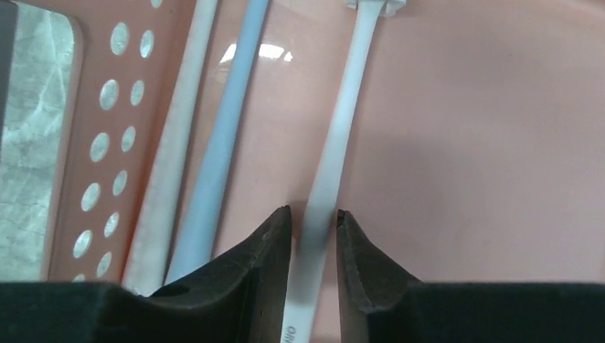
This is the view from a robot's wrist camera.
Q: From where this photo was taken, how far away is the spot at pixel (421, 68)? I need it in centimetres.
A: 13.8 centimetres
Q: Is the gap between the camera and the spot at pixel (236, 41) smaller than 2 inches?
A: No
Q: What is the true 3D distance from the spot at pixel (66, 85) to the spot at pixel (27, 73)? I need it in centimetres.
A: 1.3 centimetres
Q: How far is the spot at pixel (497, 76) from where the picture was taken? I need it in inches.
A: 5.4 inches
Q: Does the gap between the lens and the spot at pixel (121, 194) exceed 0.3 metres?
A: No
